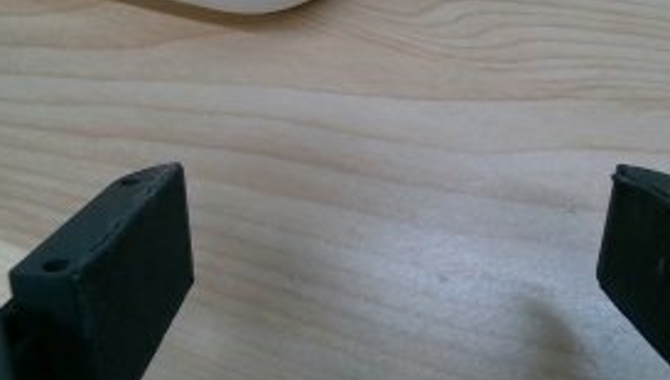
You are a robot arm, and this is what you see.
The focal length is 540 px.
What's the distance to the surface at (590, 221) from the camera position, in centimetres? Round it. 12
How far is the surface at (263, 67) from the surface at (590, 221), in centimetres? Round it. 9
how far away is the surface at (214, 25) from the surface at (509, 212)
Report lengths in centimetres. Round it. 10
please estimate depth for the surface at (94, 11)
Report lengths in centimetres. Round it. 17
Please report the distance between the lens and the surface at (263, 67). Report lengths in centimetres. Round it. 15
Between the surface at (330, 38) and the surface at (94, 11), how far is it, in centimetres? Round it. 7
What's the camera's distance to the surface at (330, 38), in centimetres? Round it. 15
